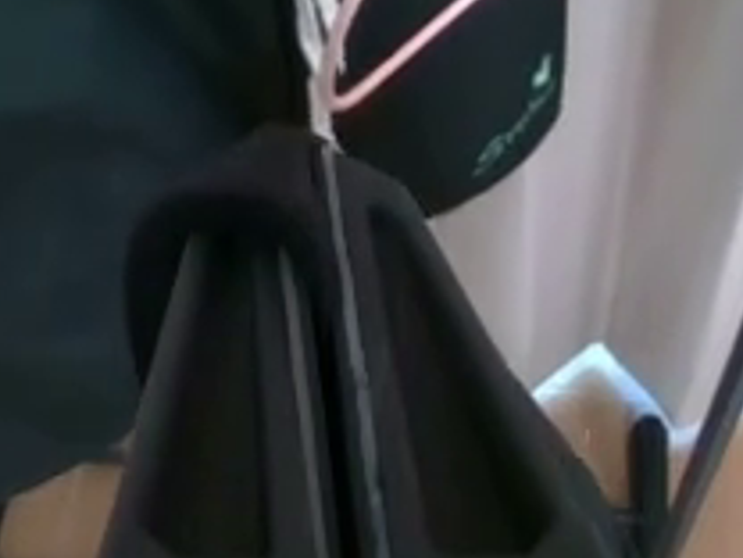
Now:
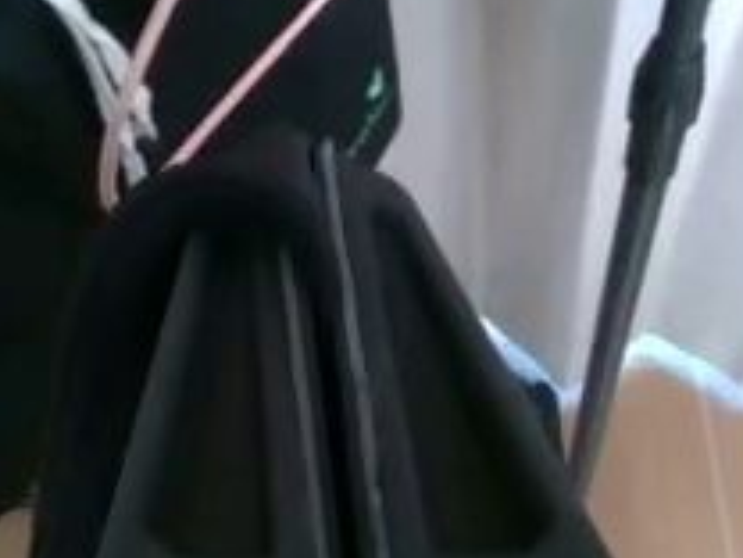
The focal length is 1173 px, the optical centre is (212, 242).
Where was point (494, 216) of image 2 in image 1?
[633, 236]
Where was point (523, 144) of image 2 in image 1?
[676, 163]
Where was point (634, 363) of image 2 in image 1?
out of view
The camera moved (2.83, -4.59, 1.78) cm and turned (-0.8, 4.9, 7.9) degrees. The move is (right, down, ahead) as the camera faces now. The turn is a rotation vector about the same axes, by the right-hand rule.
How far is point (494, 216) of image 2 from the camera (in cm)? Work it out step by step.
Match in image 1: (633, 236)
Lens distortion: small
Corrected for the turn = (633, 236) rotated by (0.8, -4.9, -7.9) degrees = (518, 170)
Disparity in y = 170 − 216 = -46 px
Pixels from centre = 170 − 242 = -72 px
Depth = (focal length × move down − pixels from centre × move ahead) ÷ disparity = (1173 × (-4.59) − (-72) × 1.78) ÷ (-46) = (-5384.07 − (-128.16)) ÷ (-46) = -5255.91 ÷ (-46) = 114.3 cm
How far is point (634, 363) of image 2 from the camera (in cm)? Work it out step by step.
Match in image 1: out of view, so can't triangulate
Depth ≈ 137.5 cm
